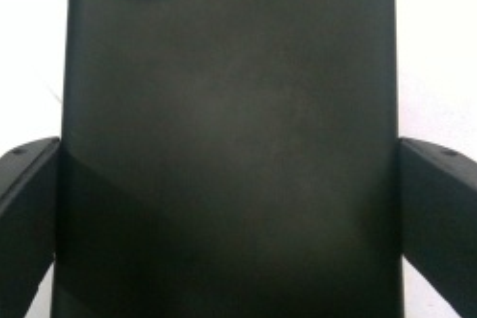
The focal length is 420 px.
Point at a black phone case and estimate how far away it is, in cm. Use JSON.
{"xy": [228, 271], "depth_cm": 7.9}
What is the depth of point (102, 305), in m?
0.080
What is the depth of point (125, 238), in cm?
8.1
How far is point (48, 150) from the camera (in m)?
0.081
